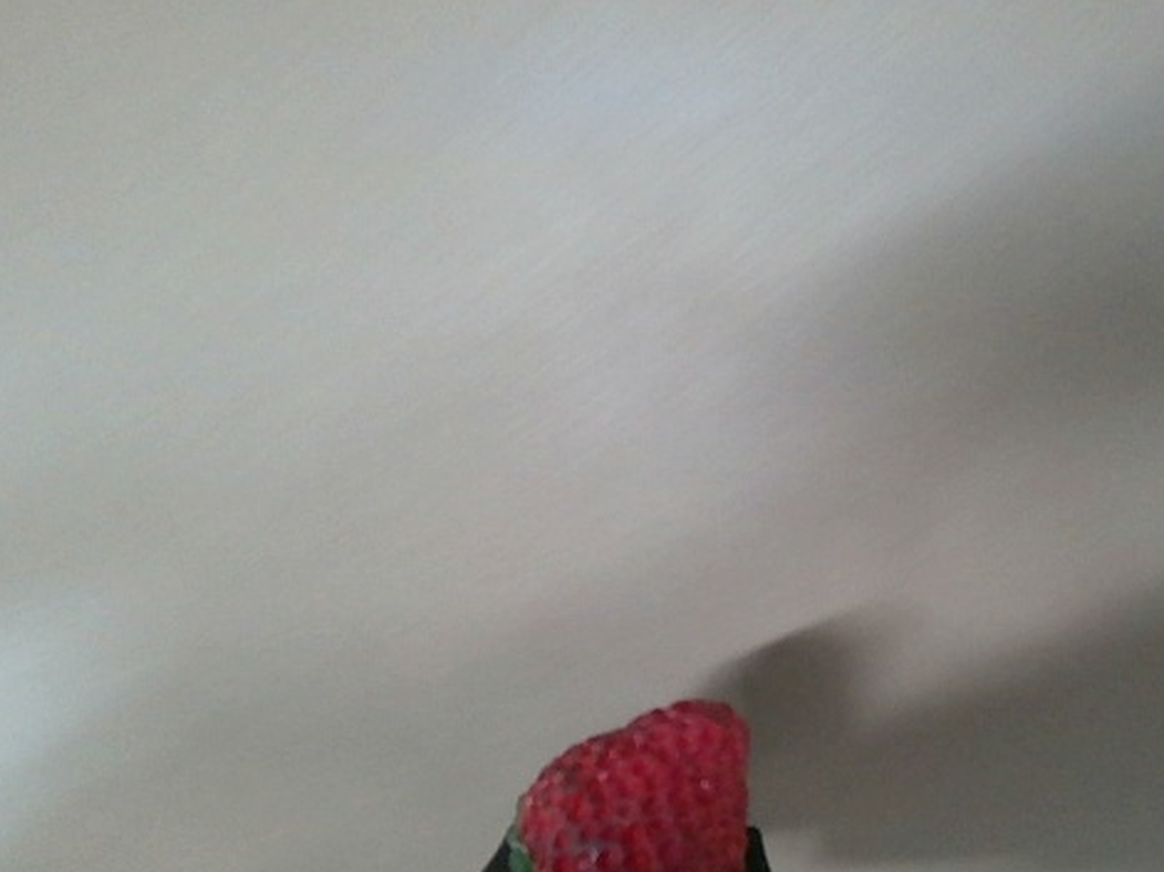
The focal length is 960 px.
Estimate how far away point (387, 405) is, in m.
0.177
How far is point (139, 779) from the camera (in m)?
0.226
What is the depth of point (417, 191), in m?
0.164
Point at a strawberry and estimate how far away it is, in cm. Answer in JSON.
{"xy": [627, 841], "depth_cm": 13.0}
